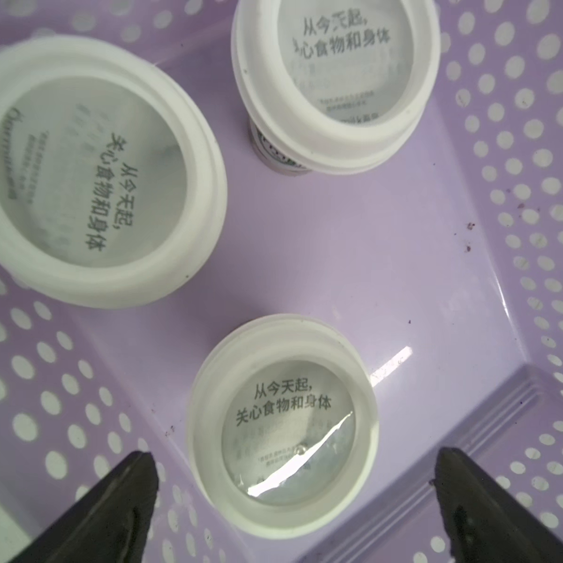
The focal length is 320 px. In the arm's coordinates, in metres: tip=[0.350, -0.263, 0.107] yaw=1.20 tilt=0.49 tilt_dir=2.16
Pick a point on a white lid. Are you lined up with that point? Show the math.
White lid: at (282, 424)
Where the gripper would land: (274, 439)
Error right in the picture ≈ 0.003 m
Error up in the picture ≈ 0.004 m
Picture right, in the arm's axes = (cos(yaw), sin(yaw)) = (cos(1.20), sin(1.20)) = (0.362, 0.932)
Picture up, in the arm's axes = (-sin(yaw), cos(yaw)) = (-0.932, 0.362)
Move = error right * picture right + error up * picture up = 0.003 * (0.362, 0.932) + 0.004 * (-0.932, 0.362) = (-0.003, 0.004) m
Goal = tip + move = (0.350, -0.263) + (-0.003, 0.004) = (0.347, -0.259) m
Length of the move = sqrt((-0.003)^2 + 0.004^2) = 0.005 m
Lined up (within 0.02 m)? 0.005 < 0.02, so yes
